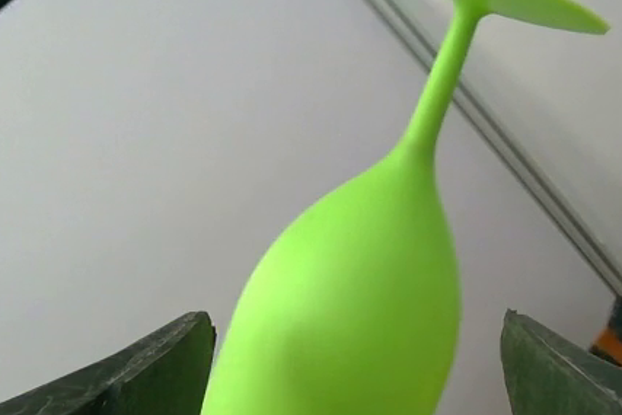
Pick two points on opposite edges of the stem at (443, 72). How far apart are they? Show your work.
Actual span: about 4.5 cm
Edge pixels: (416, 153), (467, 4)
Span in pixels = sqrt((467 - 416)^2 + (153 - 4)^2) = 157 px
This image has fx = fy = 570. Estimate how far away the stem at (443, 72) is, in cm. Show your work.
Distance from the camera = focal length * actual span / span in pixels = 570 * 4.5 / 157 = 16.3 cm
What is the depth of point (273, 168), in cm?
76.5
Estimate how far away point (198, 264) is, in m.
0.74
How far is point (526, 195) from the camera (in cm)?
87.9
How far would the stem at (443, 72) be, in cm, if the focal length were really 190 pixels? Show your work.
Distance from the camera = focal length * actual span / span in pixels = 190 * 4.5 / 157 = 5.4 cm
